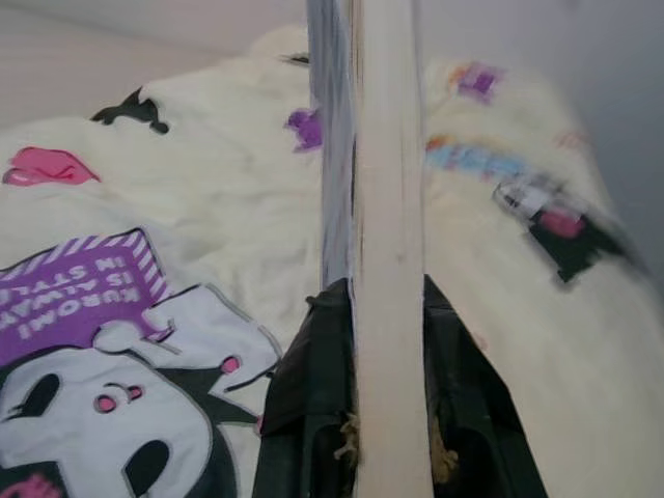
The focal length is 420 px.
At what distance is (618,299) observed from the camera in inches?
12.84

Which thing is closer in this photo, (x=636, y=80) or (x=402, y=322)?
(x=402, y=322)

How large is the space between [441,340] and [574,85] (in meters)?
0.935

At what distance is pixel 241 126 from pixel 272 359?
33.9cm

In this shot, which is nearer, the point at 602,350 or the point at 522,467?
the point at 522,467

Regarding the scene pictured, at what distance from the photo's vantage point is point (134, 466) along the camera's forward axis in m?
0.184

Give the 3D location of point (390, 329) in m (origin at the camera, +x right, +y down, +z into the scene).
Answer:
(0.010, 0.014, 0.071)

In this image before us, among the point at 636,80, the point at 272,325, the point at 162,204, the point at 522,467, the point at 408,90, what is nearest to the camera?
the point at 522,467

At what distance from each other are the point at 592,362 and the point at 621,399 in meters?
0.024

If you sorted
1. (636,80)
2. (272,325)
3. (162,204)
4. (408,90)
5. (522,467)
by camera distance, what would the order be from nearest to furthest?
(522,467) < (408,90) < (272,325) < (162,204) < (636,80)

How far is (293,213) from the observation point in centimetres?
36.5

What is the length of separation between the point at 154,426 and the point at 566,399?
0.217 meters

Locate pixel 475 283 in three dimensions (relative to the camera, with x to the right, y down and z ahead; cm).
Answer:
(10.7, 2.9, 31.1)

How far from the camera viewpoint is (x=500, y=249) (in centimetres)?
35.4

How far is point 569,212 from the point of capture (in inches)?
16.73

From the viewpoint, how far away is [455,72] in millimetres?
772

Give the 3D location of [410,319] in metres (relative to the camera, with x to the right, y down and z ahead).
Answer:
(0.013, 0.013, 0.072)

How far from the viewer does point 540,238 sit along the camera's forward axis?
376 mm

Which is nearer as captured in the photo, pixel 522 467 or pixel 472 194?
pixel 522 467

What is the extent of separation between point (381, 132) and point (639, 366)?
0.930 ft

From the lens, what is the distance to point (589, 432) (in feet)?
0.746

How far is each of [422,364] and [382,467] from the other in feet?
0.055

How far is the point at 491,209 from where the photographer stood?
0.408m
